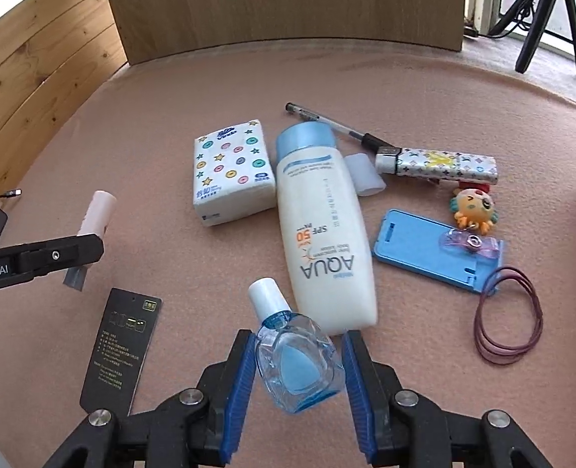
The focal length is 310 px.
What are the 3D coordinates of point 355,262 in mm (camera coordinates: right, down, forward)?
(34, 14, 151)

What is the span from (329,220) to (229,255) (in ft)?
0.232

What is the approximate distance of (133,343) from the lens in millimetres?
176

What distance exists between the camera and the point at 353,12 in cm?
31.1

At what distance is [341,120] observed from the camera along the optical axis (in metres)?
0.245

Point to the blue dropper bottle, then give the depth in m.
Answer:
(293,357), 0.103 m

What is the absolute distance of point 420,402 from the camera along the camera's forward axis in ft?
0.223

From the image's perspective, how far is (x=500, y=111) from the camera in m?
0.224

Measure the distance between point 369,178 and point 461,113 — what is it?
0.127 metres

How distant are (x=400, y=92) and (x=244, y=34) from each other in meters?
0.262

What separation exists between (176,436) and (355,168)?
7.11 inches

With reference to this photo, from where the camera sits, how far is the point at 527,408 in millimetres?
108

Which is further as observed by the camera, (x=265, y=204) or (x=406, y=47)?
(x=406, y=47)

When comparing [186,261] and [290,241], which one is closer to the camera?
[290,241]

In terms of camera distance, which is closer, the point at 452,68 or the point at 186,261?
the point at 186,261

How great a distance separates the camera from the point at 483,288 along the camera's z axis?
0.141 meters

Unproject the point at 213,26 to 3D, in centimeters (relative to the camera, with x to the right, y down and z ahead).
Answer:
(-11.3, -31.2, 37.9)

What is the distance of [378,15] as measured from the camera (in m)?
0.303
